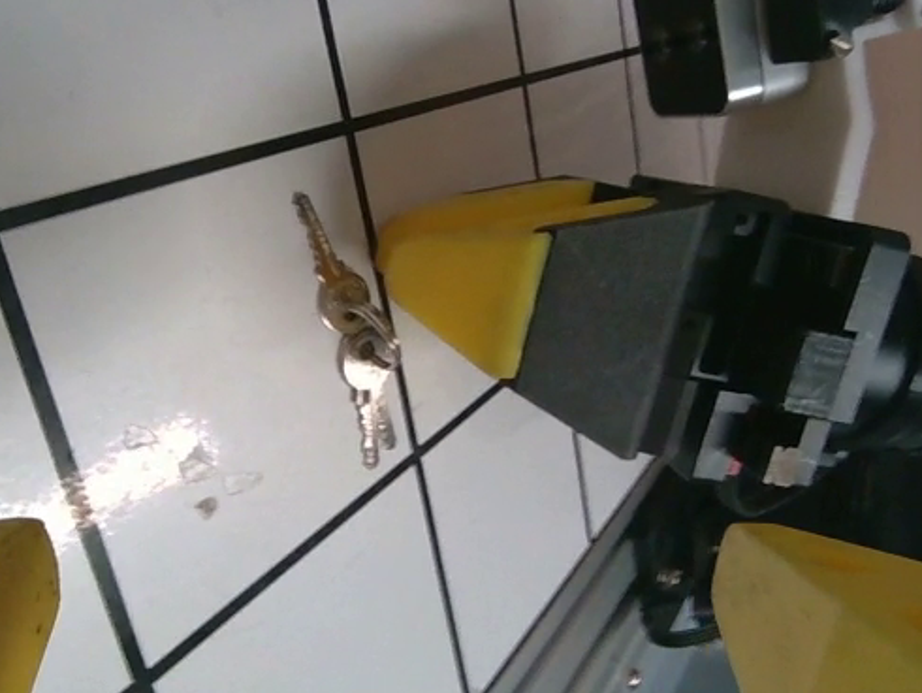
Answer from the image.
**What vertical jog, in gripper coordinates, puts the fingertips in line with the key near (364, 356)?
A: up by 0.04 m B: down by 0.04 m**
B

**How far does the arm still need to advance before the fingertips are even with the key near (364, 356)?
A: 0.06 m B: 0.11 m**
B

